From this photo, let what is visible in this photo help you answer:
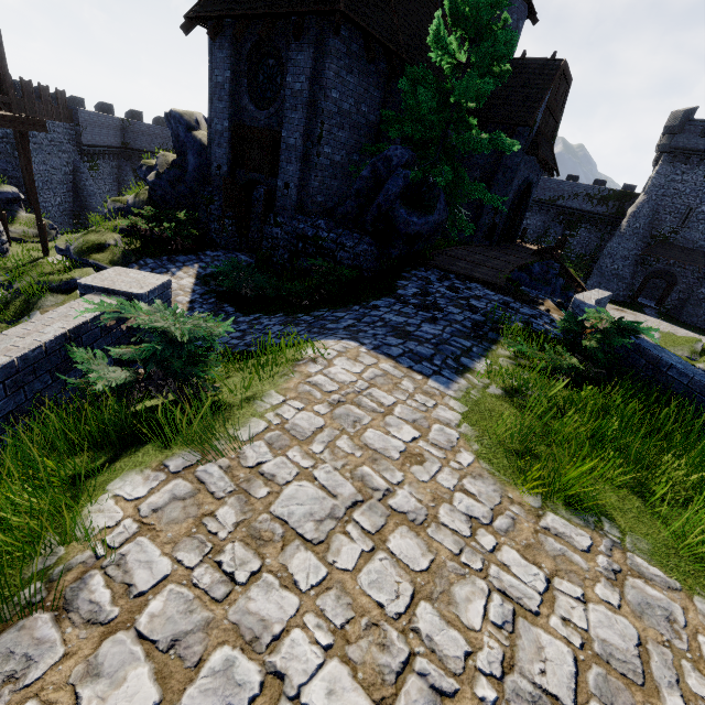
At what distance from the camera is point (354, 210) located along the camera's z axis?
36.6ft

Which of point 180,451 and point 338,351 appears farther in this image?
point 338,351

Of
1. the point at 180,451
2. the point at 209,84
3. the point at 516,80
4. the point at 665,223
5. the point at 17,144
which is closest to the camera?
the point at 180,451

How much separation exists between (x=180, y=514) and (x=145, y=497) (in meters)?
0.33

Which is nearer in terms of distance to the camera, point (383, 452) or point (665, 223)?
point (383, 452)

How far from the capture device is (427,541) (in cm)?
265

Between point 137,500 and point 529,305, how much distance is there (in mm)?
9984

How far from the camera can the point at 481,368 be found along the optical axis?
5633 mm

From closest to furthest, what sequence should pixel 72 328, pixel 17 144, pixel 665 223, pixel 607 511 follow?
pixel 607 511
pixel 72 328
pixel 17 144
pixel 665 223

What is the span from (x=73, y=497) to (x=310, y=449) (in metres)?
1.80

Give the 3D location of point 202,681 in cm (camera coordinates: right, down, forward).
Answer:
(-74, 162, 174)

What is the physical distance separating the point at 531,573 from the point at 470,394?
7.92ft

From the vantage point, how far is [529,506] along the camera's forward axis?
3209 millimetres

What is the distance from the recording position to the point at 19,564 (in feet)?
7.18

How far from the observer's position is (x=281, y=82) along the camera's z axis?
11672 millimetres

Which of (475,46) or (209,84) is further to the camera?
(209,84)

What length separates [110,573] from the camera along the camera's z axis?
6.82 ft

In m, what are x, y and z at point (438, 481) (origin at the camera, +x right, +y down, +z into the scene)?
(0.79, 1.18, 3.21)

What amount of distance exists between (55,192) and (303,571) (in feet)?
120

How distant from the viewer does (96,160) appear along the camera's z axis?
3256 centimetres

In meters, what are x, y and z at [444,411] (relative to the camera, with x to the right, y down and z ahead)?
(1.11, 0.71, 4.25)

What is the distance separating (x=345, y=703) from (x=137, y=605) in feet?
4.03

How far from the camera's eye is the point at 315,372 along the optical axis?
4473 millimetres
